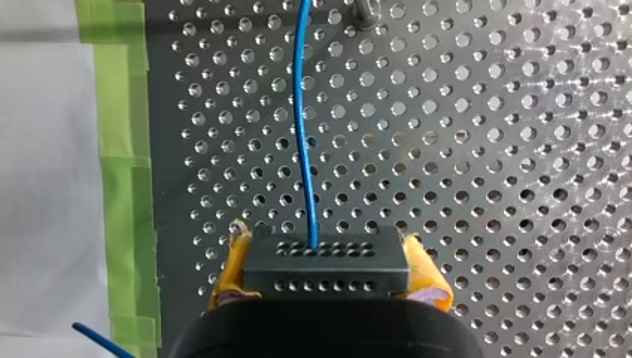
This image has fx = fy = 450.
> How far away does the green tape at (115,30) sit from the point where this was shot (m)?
About 0.315 metres
